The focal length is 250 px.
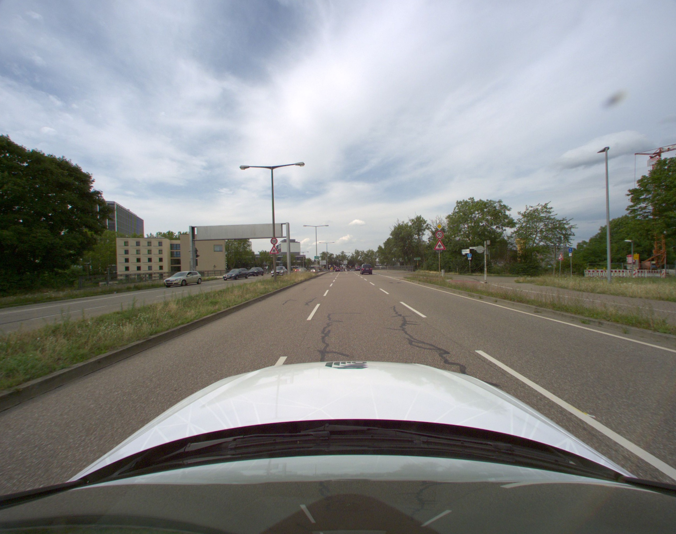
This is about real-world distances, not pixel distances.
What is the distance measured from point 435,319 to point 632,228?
34296mm

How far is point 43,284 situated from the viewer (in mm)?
20253

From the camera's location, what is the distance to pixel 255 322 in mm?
7120

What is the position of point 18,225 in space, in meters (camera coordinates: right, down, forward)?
(-23.44, -2.83, 18.28)

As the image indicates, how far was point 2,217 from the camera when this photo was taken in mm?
18904

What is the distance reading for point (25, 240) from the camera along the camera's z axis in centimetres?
1824

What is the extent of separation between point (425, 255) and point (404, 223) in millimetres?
6990

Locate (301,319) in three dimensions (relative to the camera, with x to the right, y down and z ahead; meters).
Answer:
(-1.19, 1.54, 7.36)

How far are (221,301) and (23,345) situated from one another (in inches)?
217

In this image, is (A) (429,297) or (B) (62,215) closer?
(A) (429,297)

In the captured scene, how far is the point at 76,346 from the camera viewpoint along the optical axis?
13.7 ft

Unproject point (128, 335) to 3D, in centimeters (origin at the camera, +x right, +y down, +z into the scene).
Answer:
(-413, 133, 488)

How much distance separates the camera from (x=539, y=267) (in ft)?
106

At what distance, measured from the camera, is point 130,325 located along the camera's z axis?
543 cm

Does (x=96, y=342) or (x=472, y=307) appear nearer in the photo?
(x=96, y=342)

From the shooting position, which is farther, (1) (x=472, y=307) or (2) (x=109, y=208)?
(2) (x=109, y=208)

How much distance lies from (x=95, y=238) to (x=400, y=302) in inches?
1226

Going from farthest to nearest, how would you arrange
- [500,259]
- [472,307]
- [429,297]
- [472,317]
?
[500,259] → [429,297] → [472,307] → [472,317]

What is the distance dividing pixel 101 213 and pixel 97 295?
33.2 feet

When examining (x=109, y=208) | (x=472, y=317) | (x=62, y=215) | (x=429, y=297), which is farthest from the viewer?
(x=109, y=208)

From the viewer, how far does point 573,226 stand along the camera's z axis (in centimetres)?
3060

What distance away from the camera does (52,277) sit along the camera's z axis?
68.9 feet

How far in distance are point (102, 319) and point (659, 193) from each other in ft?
133
